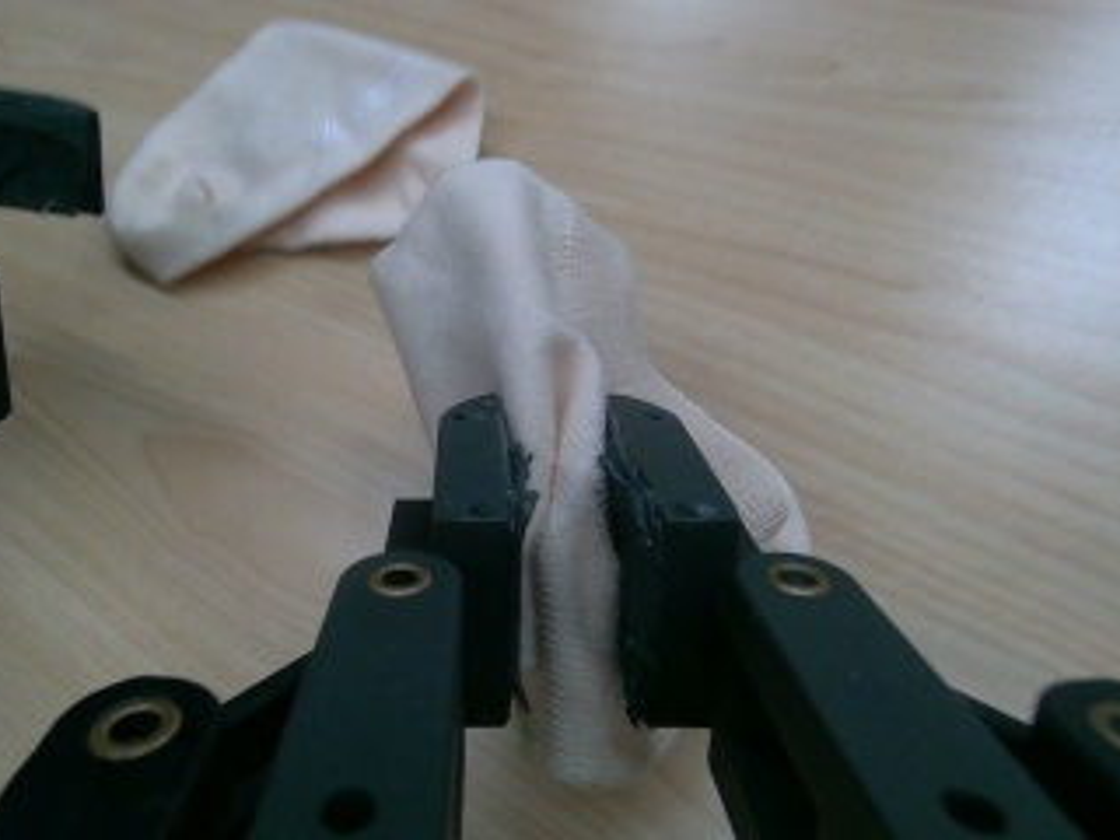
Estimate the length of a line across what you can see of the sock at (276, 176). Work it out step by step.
Physical span ≈ 10.2 cm
Endpoints: (165, 281), (411, 52)
Apparent span = sqrt((411 - 165)^2 + (281 - 52)^2) = 336 px
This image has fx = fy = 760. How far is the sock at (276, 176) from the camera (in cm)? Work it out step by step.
Distance = focal length * physical span / apparent span = 760 * 10.2 / 336 = 23.1 cm
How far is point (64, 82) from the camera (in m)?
0.313
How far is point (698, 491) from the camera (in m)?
0.078
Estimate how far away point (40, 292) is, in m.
0.230
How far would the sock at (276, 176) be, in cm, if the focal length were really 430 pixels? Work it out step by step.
Distance = focal length * physical span / apparent span = 430 * 10.2 / 336 = 13.1 cm
